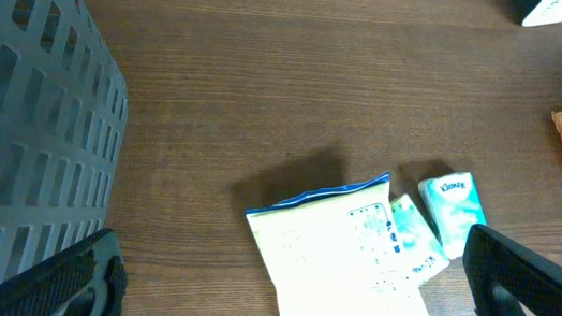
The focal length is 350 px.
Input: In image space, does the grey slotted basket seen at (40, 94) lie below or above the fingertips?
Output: Above.
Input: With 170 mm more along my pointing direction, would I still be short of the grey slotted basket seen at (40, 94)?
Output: No.
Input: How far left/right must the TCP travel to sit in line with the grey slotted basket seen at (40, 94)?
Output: Left by 13.8 cm.
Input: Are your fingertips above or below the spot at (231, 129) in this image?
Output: Below.
